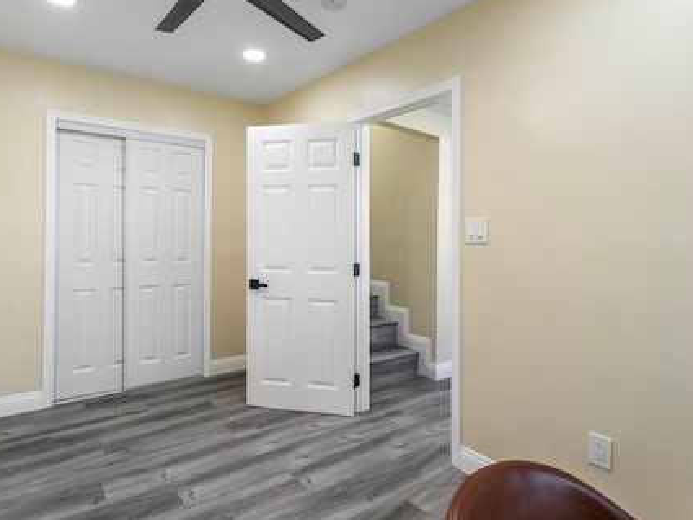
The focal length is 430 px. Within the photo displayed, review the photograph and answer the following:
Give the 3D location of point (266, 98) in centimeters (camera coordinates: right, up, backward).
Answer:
(-73, 148, -375)

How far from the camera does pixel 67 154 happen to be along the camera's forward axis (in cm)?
301

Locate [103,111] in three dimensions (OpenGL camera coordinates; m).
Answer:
(-1.85, 1.13, -3.07)

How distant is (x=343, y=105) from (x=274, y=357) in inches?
75.5

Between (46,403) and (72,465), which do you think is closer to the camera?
(72,465)

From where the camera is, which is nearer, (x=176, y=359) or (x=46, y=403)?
(x=46, y=403)

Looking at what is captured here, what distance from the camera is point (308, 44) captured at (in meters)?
2.69

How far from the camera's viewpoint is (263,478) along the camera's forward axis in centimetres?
226

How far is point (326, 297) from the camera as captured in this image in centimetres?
303

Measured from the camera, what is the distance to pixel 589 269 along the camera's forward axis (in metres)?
1.88

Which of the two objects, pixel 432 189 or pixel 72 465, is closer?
pixel 72 465

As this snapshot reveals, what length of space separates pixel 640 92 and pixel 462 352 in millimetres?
1443

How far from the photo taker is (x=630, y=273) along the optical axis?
177 centimetres

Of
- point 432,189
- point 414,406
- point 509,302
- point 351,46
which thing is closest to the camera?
point 509,302

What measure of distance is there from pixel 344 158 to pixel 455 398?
1663 millimetres

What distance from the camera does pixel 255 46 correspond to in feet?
8.83

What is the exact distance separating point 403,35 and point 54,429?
10.8 ft

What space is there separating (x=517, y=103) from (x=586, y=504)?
1.68 meters

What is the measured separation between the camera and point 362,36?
8.49 feet

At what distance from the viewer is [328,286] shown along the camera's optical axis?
302 cm

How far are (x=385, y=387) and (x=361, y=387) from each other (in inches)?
24.8

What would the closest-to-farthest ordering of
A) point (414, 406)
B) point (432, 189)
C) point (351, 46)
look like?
point (351, 46)
point (414, 406)
point (432, 189)

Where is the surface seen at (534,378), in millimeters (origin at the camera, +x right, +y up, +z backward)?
(862, -541, -2098)
